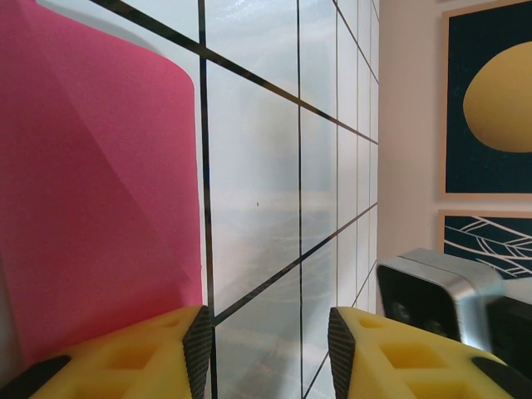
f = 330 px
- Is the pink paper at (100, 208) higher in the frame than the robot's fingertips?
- Yes.
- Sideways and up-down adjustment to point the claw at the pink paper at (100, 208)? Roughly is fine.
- 0.04 m left and 0.04 m up.
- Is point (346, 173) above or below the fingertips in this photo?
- Above.
